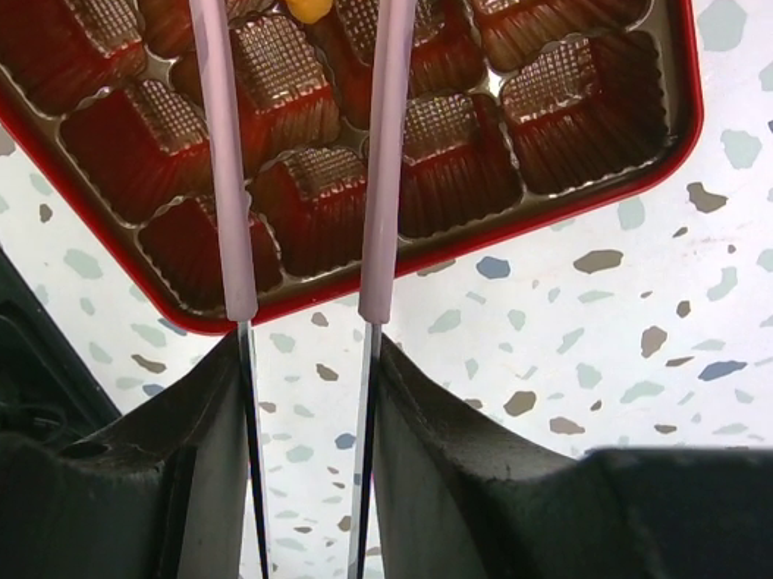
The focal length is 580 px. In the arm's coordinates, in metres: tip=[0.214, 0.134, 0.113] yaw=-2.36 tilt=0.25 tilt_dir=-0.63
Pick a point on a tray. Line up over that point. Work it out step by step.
Tray: pixel (556, 104)
Where the gripper would land: (322, 166)
Gap right in the picture ≈ 0.086 m
Gap up in the picture ≈ 0.027 m
Picture right, in the arm's axes = (cos(yaw), sin(yaw)) = (cos(-2.36), sin(-2.36)) = (-0.710, -0.704)
Picture up, in the arm's axes = (-sin(yaw), cos(yaw)) = (0.704, -0.710)
Move = gap right × picture right + gap up × picture up = 0.086 × (-0.710, -0.704) + 0.027 × (0.704, -0.710) = (-0.042, -0.080) m
Target = tip + move = (0.214, 0.134) + (-0.042, -0.080) = (0.172, 0.054) m
Length of the move = √((-0.042)² + (-0.080)²) = 0.090 m
Lined up to begin with (within 0.02 m)? 0.090 ≥ 0.02, so no
